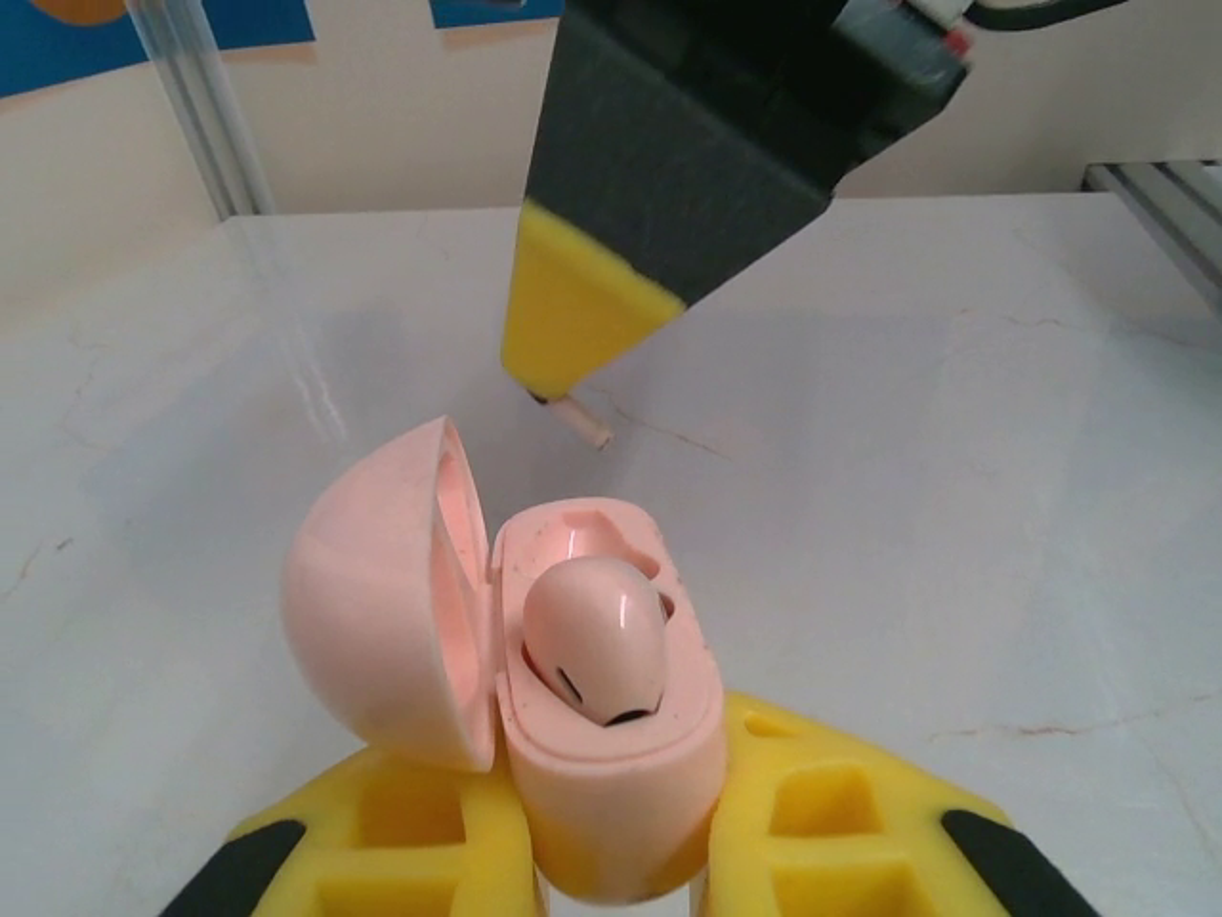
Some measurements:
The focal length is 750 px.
Q: How wide should I open the fingers to get around the earbud at (592, 616)?
A) 2.4 centimeters
B) 1.4 centimeters
A: B
Q: Quick one: depth of the earbud at (592, 616)?
A) 3.1 centimeters
B) 4.6 centimeters
C) 6.9 centimeters
A: C
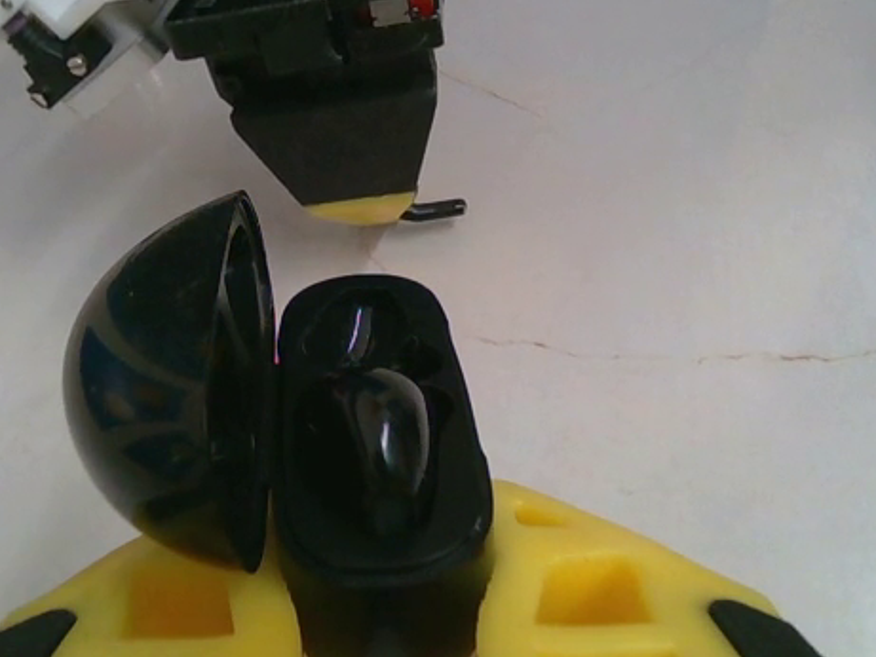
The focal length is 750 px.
Q: How wide should I open the fingers to get around the lid at (171, 346)?
A: 2.2 centimeters
Q: Quick one: depth of the lid at (171, 346)?
A) 7.2 centimeters
B) 10.5 centimeters
C) 4.9 centimeters
D) 3.4 centimeters
A: A
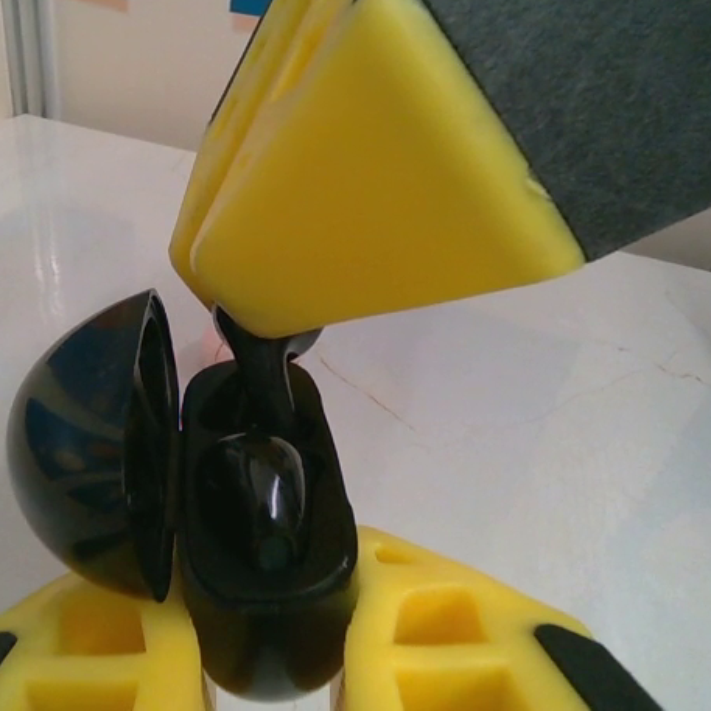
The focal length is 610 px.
Q: Quick one: depth of the lid at (94, 422)?
A) 7.1 centimeters
B) 32.8 centimeters
C) 11.8 centimeters
D) 19.7 centimeters
A: A
